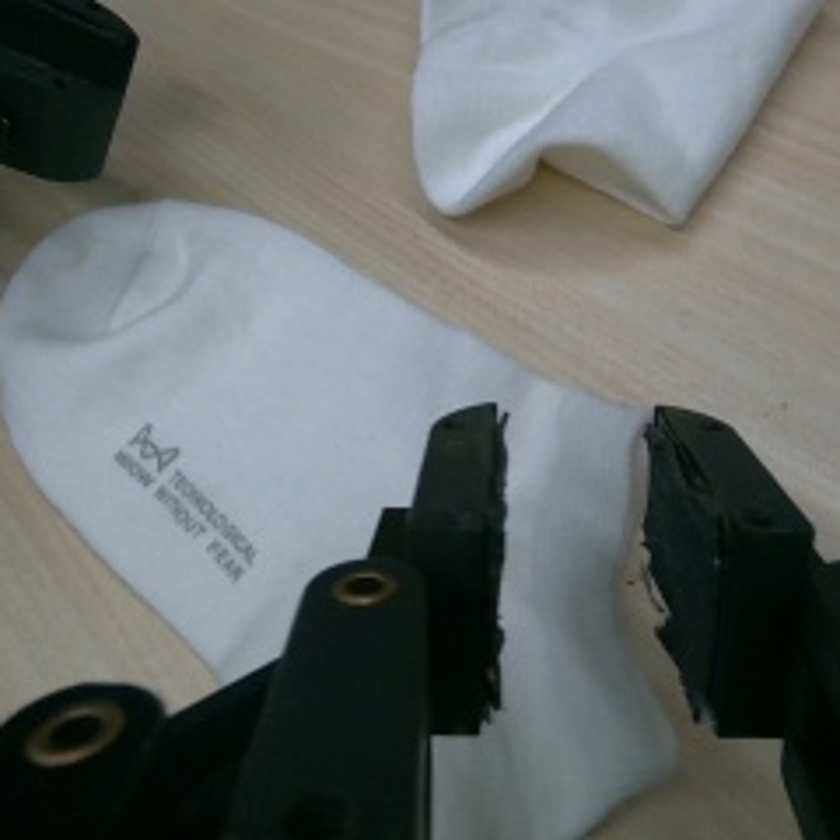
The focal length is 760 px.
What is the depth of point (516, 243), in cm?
17.2
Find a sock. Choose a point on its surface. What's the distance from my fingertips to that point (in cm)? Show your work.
Where the fingertips would meet: at (569, 463), depth ≈ 11.2 cm
Sock: at (610, 89), depth ≈ 16.3 cm
Forward = object depth - fingertip depth = 16.3 - 11.2 = 5.1 cm
Right of the fingertips ≈ 1.3 cm
Down from the fingertips ≈ -7.7 cm
Straight-line distance = sqrt(forward^2 + right^2 + down^2) = sqrt(5.1^2 + 1.3^2 + (-7.7)^2) = 9.3 cm
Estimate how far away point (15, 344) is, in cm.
17.8
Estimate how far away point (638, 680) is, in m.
0.126
